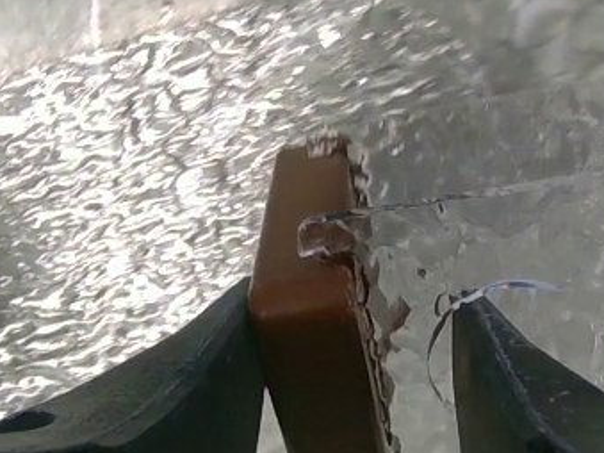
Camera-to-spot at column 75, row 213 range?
25.8 cm
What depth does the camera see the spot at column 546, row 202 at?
13.6 cm
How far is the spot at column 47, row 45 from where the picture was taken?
24.5 cm
